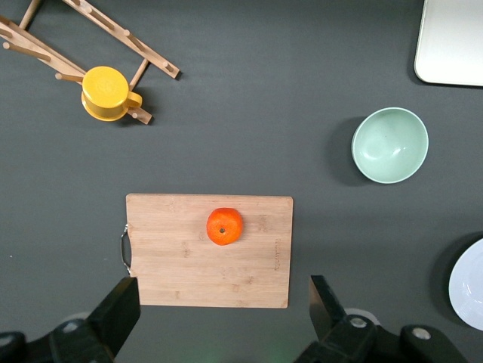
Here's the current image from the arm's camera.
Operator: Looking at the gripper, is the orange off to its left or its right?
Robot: Left.
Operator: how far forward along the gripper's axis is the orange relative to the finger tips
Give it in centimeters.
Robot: Around 36.9 cm.
